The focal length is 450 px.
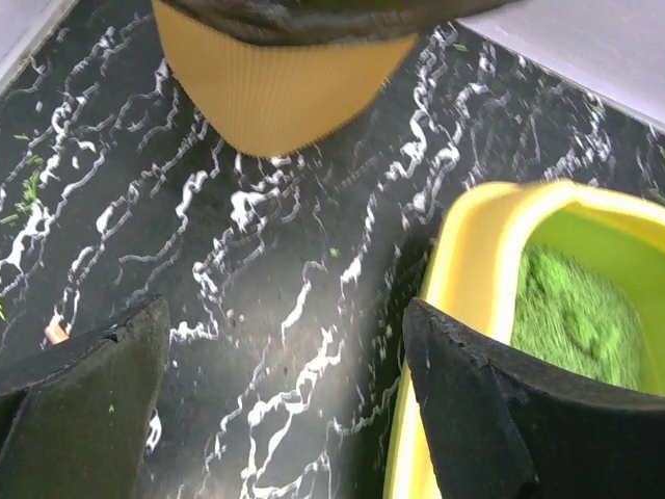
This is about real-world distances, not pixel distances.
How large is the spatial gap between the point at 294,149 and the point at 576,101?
0.379 m

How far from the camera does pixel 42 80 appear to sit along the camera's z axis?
418mm

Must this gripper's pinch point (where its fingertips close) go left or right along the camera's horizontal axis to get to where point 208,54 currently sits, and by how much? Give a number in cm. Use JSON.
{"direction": "left", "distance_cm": 7.3}

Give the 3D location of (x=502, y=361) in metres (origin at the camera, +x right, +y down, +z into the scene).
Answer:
(0.035, 0.023, 0.096)

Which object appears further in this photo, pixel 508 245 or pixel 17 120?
pixel 17 120

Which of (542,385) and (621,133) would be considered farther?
(621,133)

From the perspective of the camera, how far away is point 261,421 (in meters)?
0.391

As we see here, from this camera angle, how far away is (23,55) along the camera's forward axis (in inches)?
16.53

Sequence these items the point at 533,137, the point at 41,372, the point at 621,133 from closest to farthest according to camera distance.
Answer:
the point at 41,372, the point at 533,137, the point at 621,133

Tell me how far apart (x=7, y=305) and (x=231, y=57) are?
282mm

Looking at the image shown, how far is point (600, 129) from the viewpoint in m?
0.589

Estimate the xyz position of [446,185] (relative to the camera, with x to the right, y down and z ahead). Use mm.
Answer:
(124, -70, 507)

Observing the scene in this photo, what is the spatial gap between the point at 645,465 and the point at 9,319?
436mm

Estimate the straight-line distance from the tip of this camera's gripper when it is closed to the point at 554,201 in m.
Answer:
0.264

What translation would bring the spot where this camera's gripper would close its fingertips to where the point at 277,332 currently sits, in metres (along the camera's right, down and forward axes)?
(-0.036, 0.058, 0.267)

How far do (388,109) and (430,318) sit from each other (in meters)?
0.427

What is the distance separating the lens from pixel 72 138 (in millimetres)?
411

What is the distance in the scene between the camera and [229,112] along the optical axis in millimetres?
384

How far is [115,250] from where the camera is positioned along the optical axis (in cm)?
39.6

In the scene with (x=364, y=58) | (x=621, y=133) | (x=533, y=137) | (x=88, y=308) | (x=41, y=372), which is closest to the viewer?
(x=41, y=372)

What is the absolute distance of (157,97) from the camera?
0.445m

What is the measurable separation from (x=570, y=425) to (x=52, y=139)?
47.3 cm

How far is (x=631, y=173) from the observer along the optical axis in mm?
582

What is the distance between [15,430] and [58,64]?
0.479 m

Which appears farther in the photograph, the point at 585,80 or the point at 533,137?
the point at 585,80

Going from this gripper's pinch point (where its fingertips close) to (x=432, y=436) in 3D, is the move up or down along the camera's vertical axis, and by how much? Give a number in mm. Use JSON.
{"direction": "down", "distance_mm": 32}

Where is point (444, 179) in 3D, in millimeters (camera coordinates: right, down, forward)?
(122, -77, 508)
